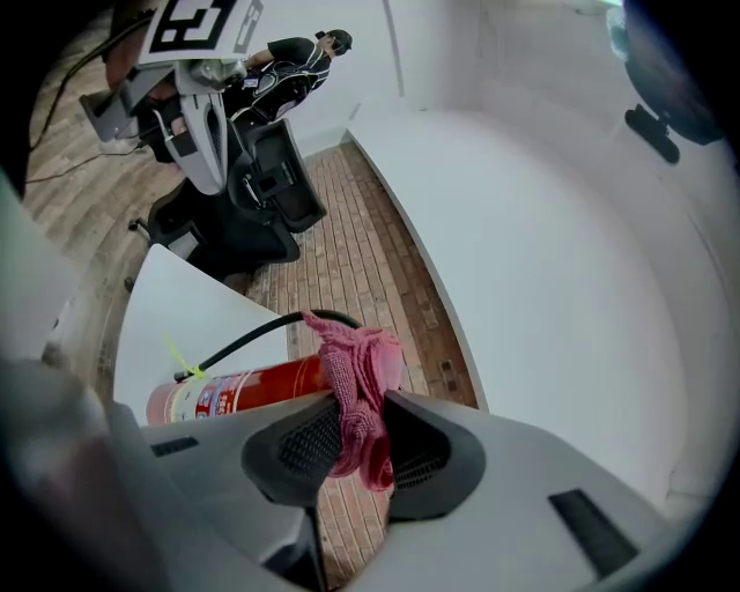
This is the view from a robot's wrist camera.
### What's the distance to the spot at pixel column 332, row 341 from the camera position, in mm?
107 mm

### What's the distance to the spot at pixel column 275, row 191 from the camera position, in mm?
355 mm

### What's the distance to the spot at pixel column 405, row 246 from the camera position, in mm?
824 mm

